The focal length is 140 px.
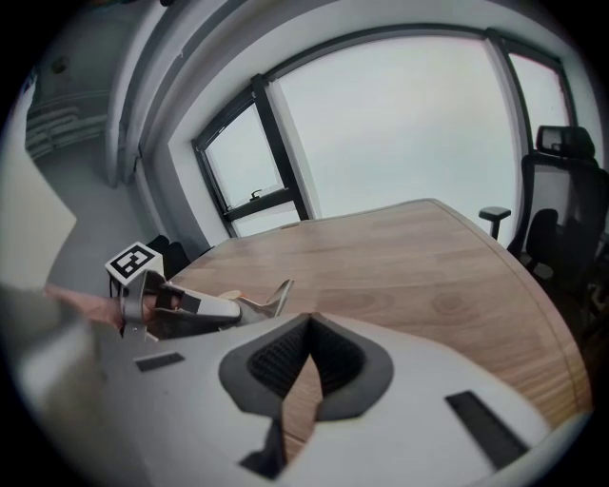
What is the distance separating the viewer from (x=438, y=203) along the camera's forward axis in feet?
1.392

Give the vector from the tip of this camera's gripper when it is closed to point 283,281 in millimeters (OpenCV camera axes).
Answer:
(-50, 42, 224)

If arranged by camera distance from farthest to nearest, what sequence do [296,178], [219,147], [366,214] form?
1. [219,147]
2. [296,178]
3. [366,214]

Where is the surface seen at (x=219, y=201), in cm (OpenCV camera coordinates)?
(-88.3, -40.2, 128.6)

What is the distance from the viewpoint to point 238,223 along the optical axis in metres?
1.389

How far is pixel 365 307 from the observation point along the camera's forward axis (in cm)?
19.6

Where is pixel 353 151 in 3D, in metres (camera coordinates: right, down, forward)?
(0.282, -0.548, 0.776)

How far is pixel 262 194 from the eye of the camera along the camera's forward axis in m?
1.165

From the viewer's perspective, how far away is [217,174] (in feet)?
3.989

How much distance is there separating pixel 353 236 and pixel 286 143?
0.811 m

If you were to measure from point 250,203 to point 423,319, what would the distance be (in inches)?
51.37

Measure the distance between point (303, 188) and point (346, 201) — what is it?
1.029ft

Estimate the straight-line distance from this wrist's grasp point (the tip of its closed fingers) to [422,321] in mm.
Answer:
165

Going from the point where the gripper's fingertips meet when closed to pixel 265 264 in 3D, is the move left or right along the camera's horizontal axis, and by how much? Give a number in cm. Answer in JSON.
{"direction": "left", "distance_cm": 12.3}

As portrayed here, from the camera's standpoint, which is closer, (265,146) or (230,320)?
(230,320)

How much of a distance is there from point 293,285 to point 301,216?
0.779 metres

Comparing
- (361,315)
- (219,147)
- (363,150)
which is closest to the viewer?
(361,315)

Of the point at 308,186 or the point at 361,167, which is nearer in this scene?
the point at 361,167

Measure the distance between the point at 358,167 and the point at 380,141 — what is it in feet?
0.683

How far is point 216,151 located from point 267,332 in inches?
62.36

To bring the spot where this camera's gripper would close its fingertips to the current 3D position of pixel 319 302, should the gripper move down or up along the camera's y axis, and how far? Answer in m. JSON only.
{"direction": "down", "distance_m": 0.054}

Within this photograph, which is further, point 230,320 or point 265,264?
point 265,264

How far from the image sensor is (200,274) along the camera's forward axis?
0.574 m

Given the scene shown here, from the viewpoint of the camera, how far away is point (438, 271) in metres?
0.192

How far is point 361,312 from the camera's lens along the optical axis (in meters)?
0.192

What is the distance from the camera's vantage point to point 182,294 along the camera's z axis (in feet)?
0.430

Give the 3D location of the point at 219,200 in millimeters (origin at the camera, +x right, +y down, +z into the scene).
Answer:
(-881, -411, 1282)
